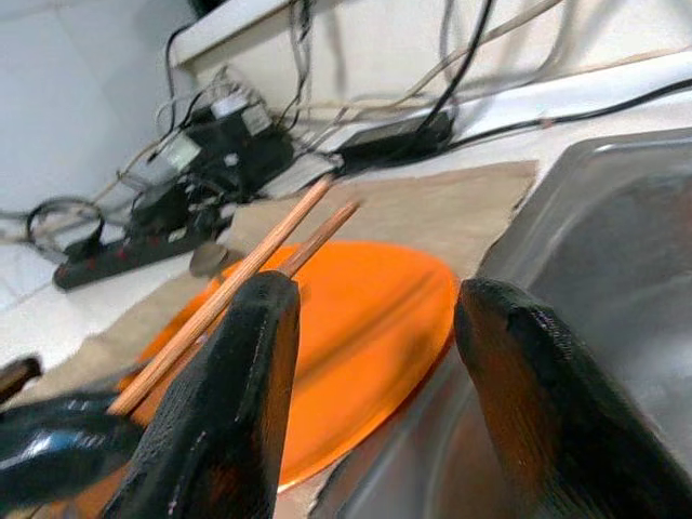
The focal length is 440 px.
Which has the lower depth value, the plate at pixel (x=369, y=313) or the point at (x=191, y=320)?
point at (x=191, y=320)
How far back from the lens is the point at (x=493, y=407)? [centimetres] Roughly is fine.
8
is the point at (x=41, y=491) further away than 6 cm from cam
yes
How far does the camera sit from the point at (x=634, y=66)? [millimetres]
371
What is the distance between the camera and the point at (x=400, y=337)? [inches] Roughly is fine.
9
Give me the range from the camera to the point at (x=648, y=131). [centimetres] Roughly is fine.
34
